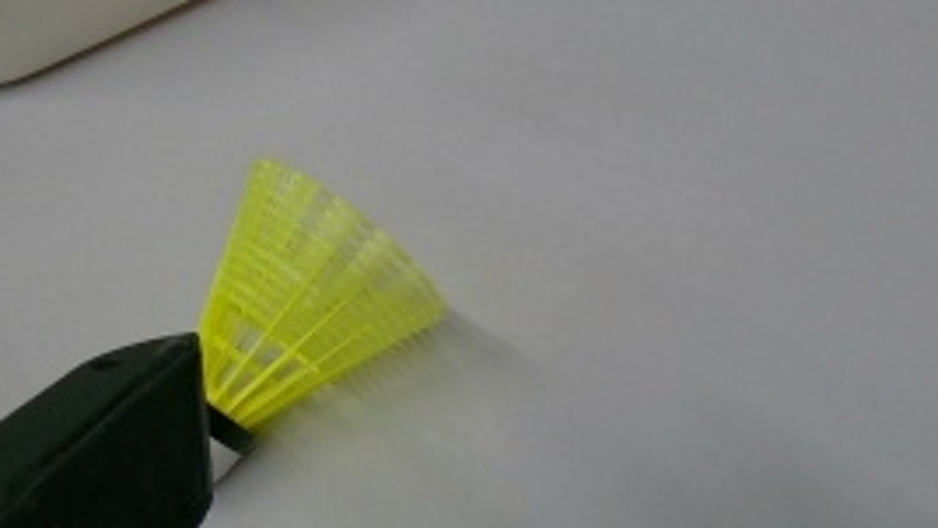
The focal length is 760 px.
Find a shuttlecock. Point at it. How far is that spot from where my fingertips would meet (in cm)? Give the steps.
Where the fingertips would meet: pixel (563, 344), depth ≈ 11.2 cm
Shuttlecock: pixel (306, 298), depth ≈ 18.2 cm
Ahead = object depth − fingertip depth = 18.2 − 11.2 = 7.0 cm
Right of the fingertips ≈ -5.6 cm
Down from the fingertips ≈ -0.7 cm
Distance = √(ahead² + right² + down²) = √(7.0² + (-5.6)² + (-0.7)²) = 9.0 cm
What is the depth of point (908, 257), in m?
0.222
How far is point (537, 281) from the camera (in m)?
0.231
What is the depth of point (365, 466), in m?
0.194
